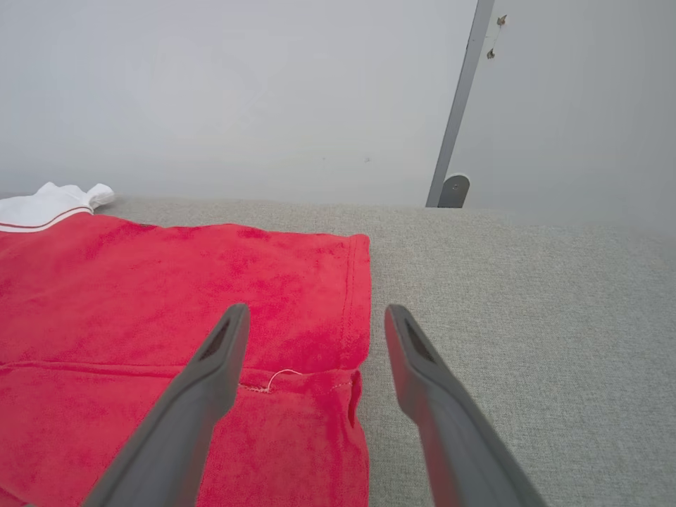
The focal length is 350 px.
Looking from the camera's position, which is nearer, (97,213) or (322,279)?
(322,279)

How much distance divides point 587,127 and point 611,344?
0.419 m

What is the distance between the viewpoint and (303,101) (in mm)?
468

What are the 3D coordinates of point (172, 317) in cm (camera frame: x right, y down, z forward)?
(-11.4, 4.4, 22.8)

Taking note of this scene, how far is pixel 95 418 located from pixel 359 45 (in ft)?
1.479

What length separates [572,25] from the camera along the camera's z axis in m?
0.454

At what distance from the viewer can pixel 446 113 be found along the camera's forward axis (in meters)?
0.475

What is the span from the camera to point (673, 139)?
21.14 inches

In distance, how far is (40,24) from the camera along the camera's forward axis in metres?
0.408

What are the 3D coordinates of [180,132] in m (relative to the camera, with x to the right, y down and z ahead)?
(-0.228, -0.176, 0.497)

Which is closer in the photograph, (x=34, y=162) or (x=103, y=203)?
(x=103, y=203)

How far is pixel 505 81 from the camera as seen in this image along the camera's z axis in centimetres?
49.6

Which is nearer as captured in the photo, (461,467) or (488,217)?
(461,467)

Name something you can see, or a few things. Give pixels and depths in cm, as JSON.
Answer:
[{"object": "grey pole", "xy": [460, 105], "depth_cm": 49.4}, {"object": "pale wall", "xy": [144, 92], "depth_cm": 46.2}]

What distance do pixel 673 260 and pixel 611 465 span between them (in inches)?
9.20

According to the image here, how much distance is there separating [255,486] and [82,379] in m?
0.125

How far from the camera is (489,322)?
0.247m

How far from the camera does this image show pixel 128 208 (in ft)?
1.145
